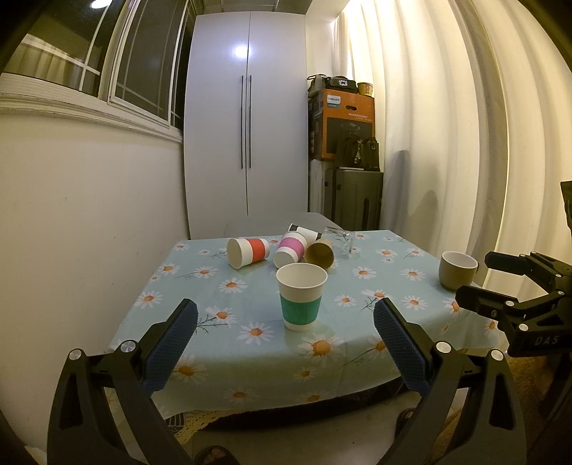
(1) Which is closest to the camera between the white wardrobe at (245,134) and the orange box at (338,113)?
Solution: Going with the orange box.
(2) Tell me the width of the green-banded paper cup at (299,306) in the real world.
Solution: Looks like 2.4 in.
(3) Which is the more faraway one, the green-banded paper cup at (299,306) or the brown cup at (457,268)?
Solution: Farther: the brown cup
(4) how long the green-banded paper cup at (299,306) in real life
Solution: Around 4.2 in, longest side.
